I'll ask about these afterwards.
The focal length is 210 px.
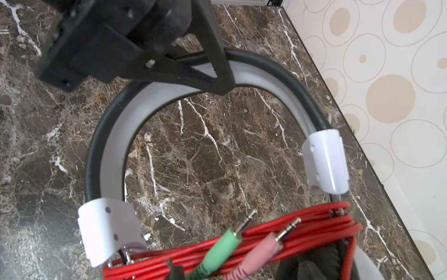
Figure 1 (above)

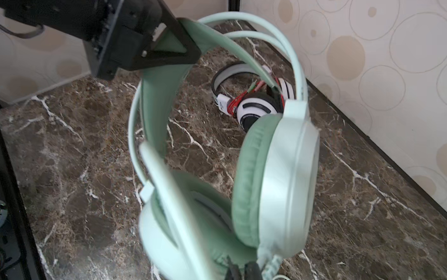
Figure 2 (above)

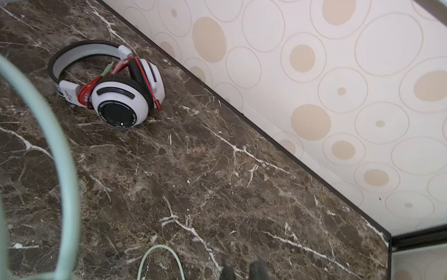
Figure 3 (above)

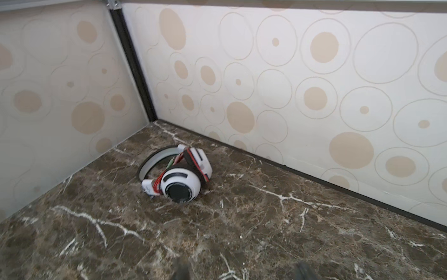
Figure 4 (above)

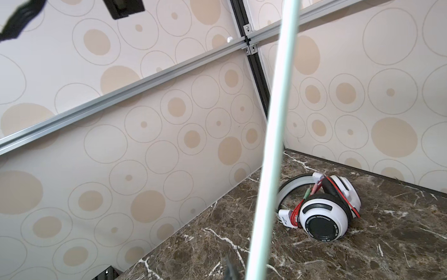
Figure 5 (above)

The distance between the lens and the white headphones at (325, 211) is 407mm.
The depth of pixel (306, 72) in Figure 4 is 494mm.
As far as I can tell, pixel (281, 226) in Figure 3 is 472mm from the camera.
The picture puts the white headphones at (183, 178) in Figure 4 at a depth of 523mm.
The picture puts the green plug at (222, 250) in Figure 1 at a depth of 107mm.
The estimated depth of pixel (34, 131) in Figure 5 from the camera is 550mm.
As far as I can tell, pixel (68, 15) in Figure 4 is 668mm from the camera.
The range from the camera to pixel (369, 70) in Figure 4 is 411mm.
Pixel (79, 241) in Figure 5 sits 643mm from the camera.
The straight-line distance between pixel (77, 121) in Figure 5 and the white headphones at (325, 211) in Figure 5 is 643mm.
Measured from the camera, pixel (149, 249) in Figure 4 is 488mm away.
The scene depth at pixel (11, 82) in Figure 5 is 540mm.
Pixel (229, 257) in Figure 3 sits 406mm from the camera.
